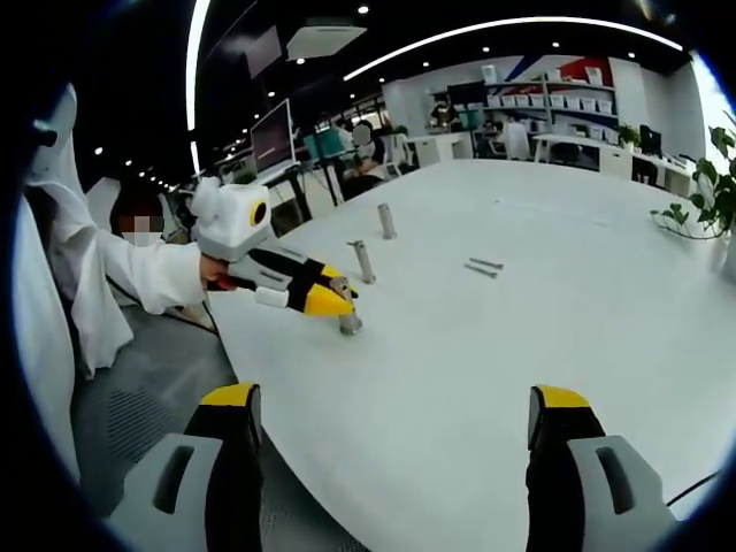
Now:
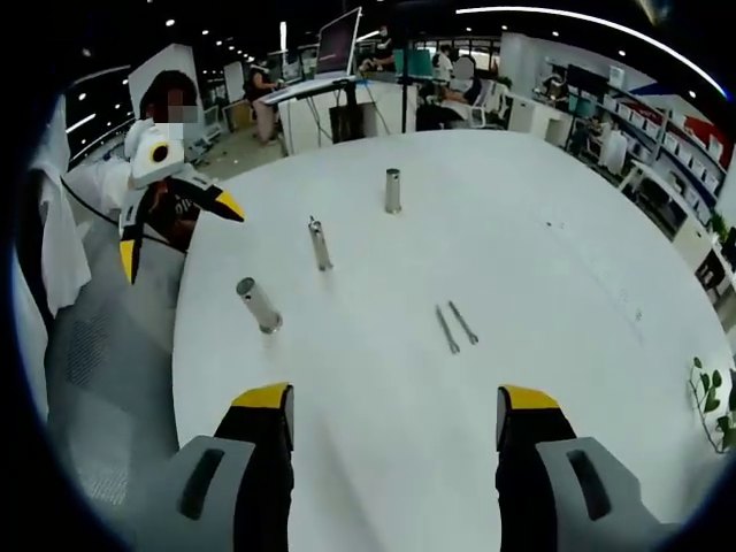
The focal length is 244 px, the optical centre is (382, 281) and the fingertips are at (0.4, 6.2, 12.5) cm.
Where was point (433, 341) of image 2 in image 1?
[475, 279]
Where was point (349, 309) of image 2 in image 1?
[408, 292]
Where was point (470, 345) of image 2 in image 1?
[501, 271]
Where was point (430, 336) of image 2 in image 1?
[472, 278]
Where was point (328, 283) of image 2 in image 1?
[380, 288]
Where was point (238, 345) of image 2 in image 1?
[330, 356]
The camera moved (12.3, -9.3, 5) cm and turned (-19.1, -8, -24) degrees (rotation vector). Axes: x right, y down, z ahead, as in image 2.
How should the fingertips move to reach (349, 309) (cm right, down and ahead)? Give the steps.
Same point in image 1: (408, 292)
Lens distortion: small
Corrected for the turn = (408, 292) rotated by (19.1, 8, 24) degrees = (454, 228)
Parallax in x = 454 - 349 = 105 px
Pixels from centre = 454 - 382 = 72 px
Depth = (focal length × move right - pixels from centre × move ahead) / parallax = (244 × 12.3 - 72 × 5) / 105 = (3001.2 - 360) / 105 = 2641.2 / 105 = 25.2 cm
Right of the camera ≈ -3.5 cm
Down from the camera ≈ 3.0 cm
From the fingertips = (right, down, depth) - fingertips = (-3.5, 3.0, 25.2) - (0.4, 6.2, 12.5) = (-3.9, -3.2, 12.7) cm
Between the fingers? no
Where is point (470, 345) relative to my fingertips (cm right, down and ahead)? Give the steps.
Same point in image 1: (501, 271)
Lens distortion: small
Corrected for the turn = (501, 271) rotated by (19.1, 8, 24) degrees = (562, 249)
Parallax in y = 249 - 345 = -96 px
Pixels from centre = 249 - 281 = -32 px
Depth = (focal length × move down - pixels from centre × move ahead) / parallax = (244 × (-9.3) - (-32) × 5) / (-96) = (-2269.2 - (-160)) / (-96) = -2109.2 / (-96) = 22.0 cm
Right of the camera ≈ 8.5 cm
Down from the camera ≈ 6.2 cm
From the fingertips = (right, down, depth) - fingertips = (8.5, 6.2, 22.0) - (0.4, 6.2, 12.5) = (8.1, 0.0, 9.5) cm
Between the fingers? no
